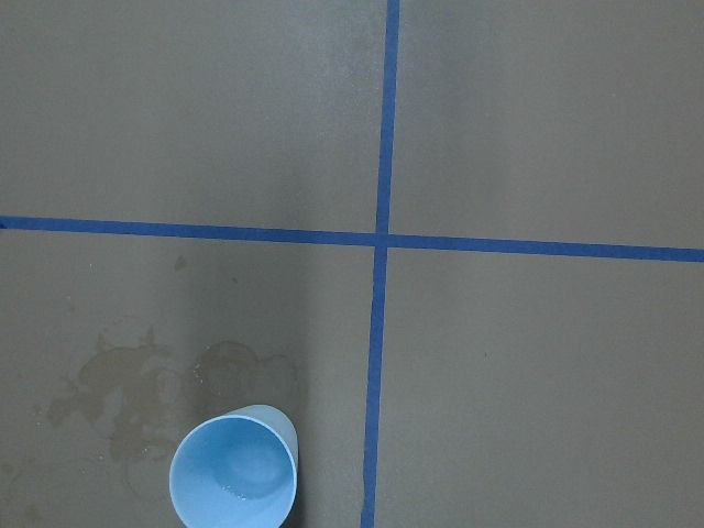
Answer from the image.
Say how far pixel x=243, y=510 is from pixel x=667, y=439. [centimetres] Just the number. 31.7
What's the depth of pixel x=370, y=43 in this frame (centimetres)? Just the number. 40.4
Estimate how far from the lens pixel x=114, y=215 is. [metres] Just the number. 0.400
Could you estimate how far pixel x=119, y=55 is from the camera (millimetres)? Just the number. 407
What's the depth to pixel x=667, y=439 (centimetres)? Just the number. 38.4
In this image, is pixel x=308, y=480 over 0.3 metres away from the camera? yes
